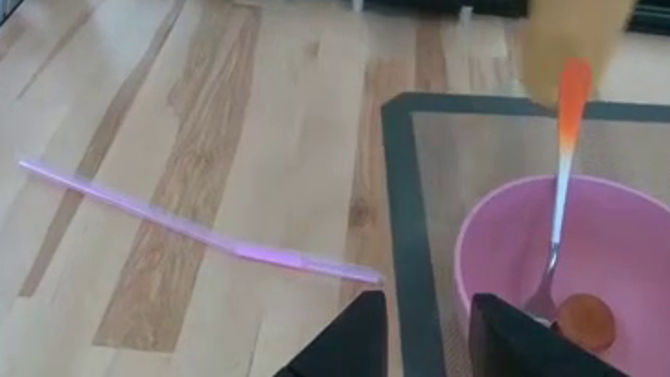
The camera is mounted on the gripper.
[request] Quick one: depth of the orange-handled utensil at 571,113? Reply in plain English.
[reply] From where the picture was taken, the orange-handled utensil at 571,113 is about 13.4 inches away.
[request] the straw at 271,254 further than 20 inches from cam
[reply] no
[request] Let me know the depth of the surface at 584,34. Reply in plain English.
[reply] In camera coordinates, the surface at 584,34 has a depth of 14.2 inches.
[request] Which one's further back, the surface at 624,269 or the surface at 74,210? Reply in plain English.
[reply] Of the pair the surface at 624,269 and the surface at 74,210, the one farther out is the surface at 74,210.
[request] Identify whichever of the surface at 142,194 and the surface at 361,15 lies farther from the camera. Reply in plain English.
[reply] Of the surface at 142,194 and the surface at 361,15, the one farther from the camera is the surface at 361,15.
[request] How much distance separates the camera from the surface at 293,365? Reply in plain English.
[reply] Looking through the camera, the surface at 293,365 is about 3.0 inches away.
